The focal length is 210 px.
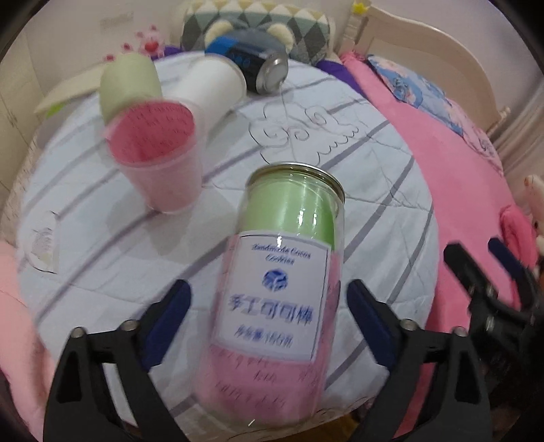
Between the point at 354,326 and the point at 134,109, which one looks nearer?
the point at 134,109

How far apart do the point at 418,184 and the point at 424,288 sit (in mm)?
135

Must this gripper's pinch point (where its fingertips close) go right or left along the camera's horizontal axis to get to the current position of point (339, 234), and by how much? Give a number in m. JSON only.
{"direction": "right", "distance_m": 0.037}

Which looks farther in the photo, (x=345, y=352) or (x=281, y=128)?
(x=281, y=128)

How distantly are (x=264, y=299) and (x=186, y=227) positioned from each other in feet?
0.31

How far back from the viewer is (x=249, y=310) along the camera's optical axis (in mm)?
78

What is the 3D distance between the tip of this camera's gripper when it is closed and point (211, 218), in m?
0.06

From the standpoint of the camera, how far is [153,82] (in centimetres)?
15.4

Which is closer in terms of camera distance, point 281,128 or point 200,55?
point 281,128

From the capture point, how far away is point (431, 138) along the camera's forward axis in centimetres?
58.5

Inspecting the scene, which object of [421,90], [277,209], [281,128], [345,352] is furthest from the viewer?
[421,90]

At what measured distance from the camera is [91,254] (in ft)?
0.40

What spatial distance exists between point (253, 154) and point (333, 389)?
0.21 m

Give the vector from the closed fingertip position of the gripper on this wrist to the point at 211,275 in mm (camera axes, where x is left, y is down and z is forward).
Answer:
(38, 1, 7)

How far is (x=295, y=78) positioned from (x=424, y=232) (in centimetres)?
28.8

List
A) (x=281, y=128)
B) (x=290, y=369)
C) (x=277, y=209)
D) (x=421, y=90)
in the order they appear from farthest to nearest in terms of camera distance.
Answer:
(x=421, y=90)
(x=281, y=128)
(x=277, y=209)
(x=290, y=369)

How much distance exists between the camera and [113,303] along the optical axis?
0.11 metres

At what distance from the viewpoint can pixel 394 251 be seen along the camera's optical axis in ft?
0.55

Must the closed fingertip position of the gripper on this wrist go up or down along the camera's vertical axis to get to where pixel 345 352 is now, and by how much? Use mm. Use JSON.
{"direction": "down", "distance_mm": 58}

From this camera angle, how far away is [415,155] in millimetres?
505

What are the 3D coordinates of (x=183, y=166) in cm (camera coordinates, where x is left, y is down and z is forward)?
(5.0, -3.4, 11.4)

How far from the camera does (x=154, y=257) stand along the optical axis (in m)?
0.14

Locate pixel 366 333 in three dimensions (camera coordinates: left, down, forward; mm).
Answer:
(-46, 51, 80)

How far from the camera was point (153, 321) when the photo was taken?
6.9 cm

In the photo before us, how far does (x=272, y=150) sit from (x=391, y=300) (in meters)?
0.17

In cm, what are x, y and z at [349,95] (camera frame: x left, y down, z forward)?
(-13.5, -21.3, 28.1)

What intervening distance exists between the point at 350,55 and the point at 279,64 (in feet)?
3.25
